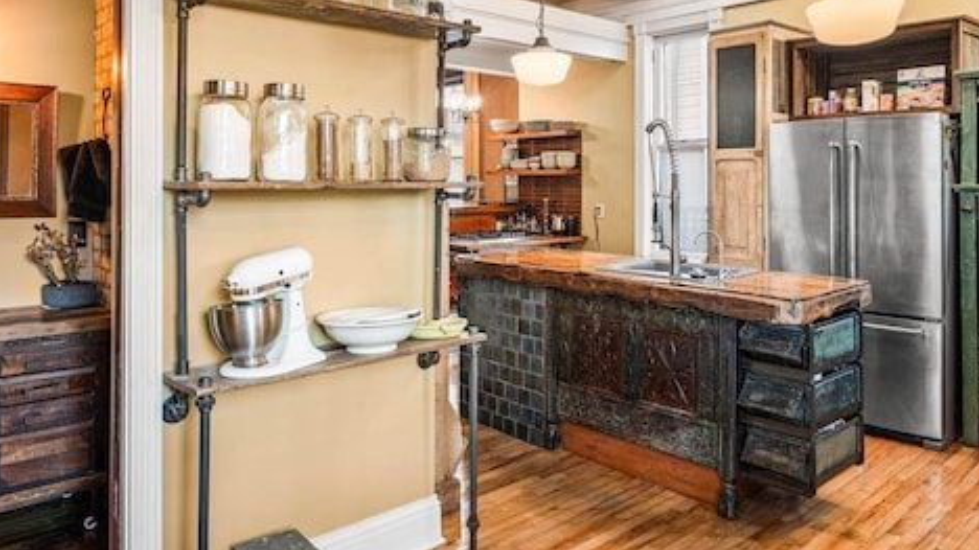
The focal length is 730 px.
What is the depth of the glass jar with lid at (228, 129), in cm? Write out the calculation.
Opposite edges: (225, 78), (224, 181)
Real size ≈ 30.0 cm
Size in the image = √((225 − 224)² + (181 − 78)²) = 103 px
Depth = focal length × real size ÷ size in the image = 730 × 30.0 ÷ 103 = 212.6 cm
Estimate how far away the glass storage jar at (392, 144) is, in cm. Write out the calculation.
Opposite edges: (392, 115), (392, 181)
Real size ≈ 22.8 cm
Size in the image = 181 − 115 = 66 px
Depth = focal length × real size ÷ size in the image = 730 × 22.8 ÷ 66 = 252.2 cm
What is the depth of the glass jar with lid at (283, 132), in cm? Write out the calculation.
Opposite edges: (281, 81), (281, 182)
Real size ≈ 30.7 cm
Size in the image = 182 − 81 = 101 px
Depth = focal length × real size ÷ size in the image = 730 × 30.7 ÷ 101 = 221.9 cm
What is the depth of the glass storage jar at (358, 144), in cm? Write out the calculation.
Opposite edges: (359, 113), (360, 182)
Real size ≈ 23.5 cm
Size in the image = √((360 − 359)² + (182 − 113)²) = 69 px
Depth = focal length × real size ÷ size in the image = 730 × 23.5 ÷ 69 = 248.6 cm
